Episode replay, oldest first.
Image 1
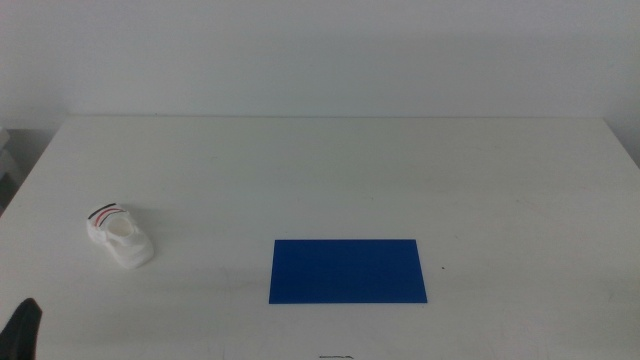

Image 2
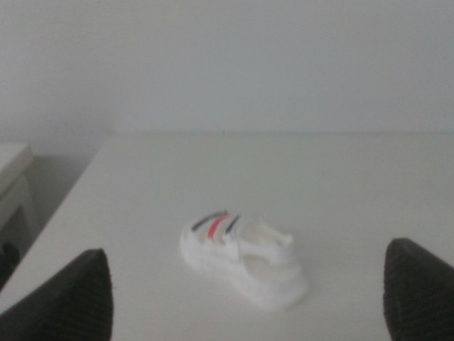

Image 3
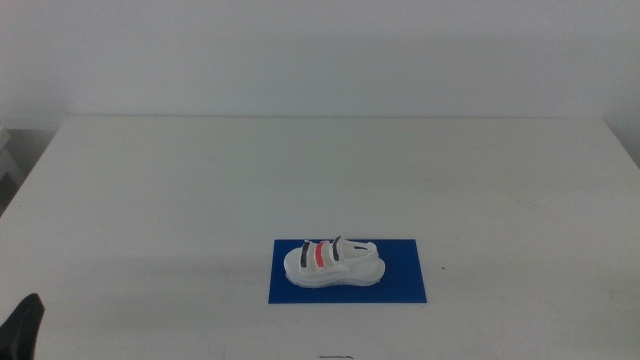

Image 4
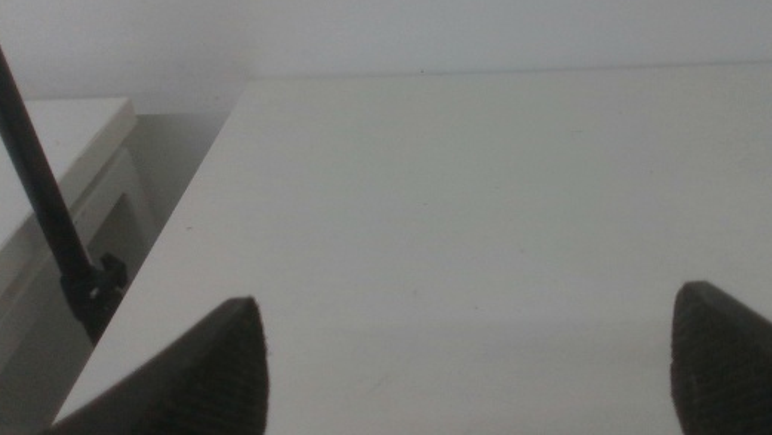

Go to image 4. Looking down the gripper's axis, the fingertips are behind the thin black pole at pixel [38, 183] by 314 millimeters.
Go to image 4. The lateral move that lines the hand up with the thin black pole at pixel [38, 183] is 276 millimeters left.
